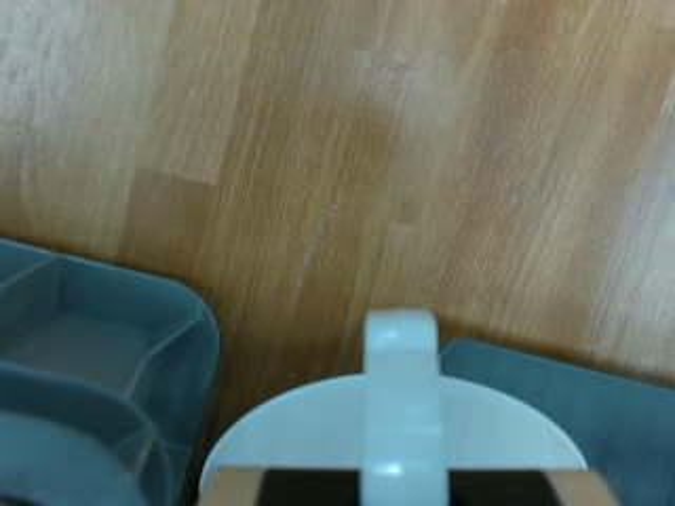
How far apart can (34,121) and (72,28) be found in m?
0.03

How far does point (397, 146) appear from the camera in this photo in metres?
0.23

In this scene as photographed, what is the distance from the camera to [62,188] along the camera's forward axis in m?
0.22

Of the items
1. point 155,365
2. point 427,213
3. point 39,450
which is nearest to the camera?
point 39,450

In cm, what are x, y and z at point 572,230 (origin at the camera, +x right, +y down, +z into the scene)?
(8.3, -0.8, 24.0)

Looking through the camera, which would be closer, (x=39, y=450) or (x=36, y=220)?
(x=39, y=450)

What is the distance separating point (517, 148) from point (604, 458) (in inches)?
4.59

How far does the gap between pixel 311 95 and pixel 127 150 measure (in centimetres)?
6.6

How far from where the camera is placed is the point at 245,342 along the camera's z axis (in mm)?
238

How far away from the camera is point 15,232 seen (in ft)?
0.73

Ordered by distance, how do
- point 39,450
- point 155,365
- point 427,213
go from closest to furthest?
point 39,450, point 155,365, point 427,213

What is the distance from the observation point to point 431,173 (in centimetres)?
23.2

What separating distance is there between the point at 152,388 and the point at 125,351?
0.062 feet

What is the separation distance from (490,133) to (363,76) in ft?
0.16

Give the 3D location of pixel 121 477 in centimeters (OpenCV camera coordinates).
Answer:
(-4.1, 4.0, 11.6)

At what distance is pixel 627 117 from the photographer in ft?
0.77

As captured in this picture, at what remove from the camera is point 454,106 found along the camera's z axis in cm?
22.8

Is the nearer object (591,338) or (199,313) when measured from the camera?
(199,313)

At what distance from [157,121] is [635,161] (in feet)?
0.56

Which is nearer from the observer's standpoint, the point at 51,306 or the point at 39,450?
the point at 39,450

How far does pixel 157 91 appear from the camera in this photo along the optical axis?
0.720 ft

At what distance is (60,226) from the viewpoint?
8.83 inches

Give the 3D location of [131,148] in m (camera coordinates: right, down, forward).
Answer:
(-0.074, -0.035, 0.222)
